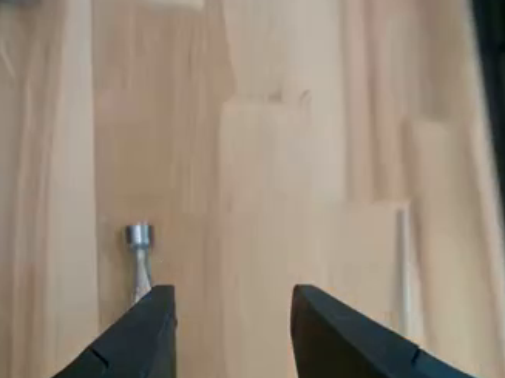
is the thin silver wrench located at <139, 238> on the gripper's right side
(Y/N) N
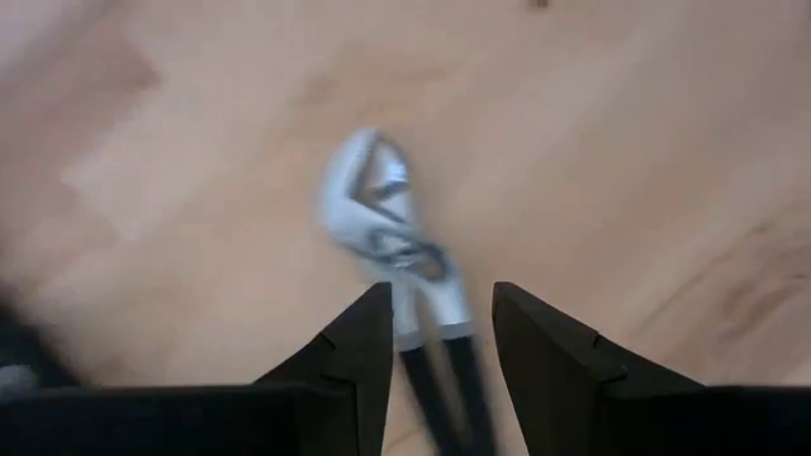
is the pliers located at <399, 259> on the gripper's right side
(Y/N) N
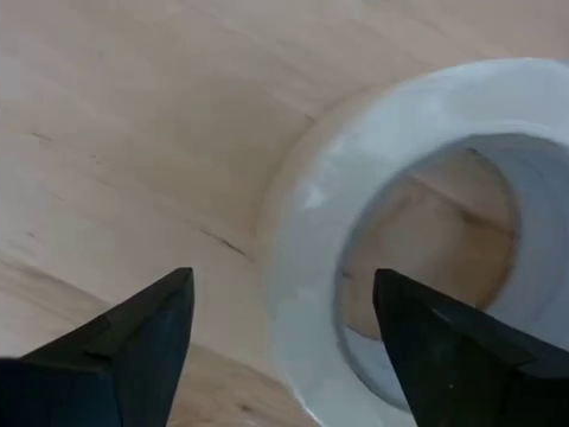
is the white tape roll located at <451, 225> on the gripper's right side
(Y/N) Y
